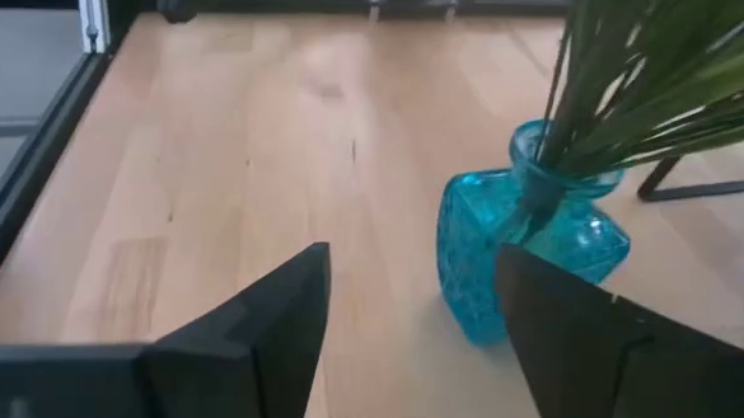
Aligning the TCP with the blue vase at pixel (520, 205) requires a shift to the right.
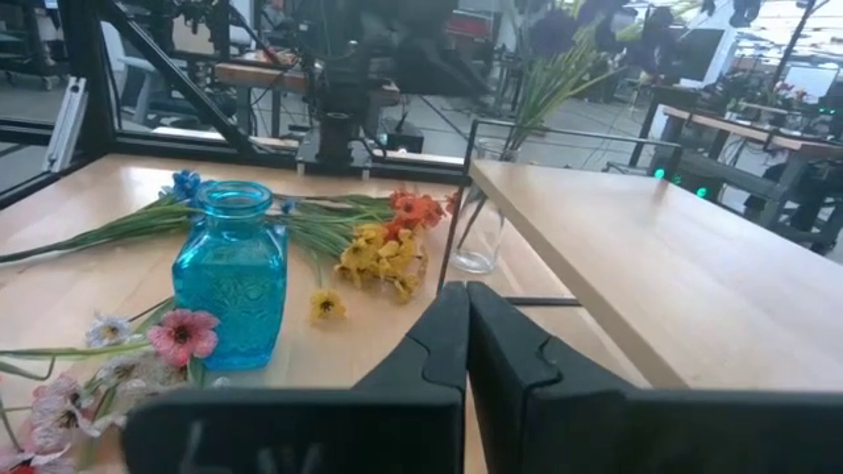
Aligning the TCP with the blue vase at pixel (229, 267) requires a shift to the left.
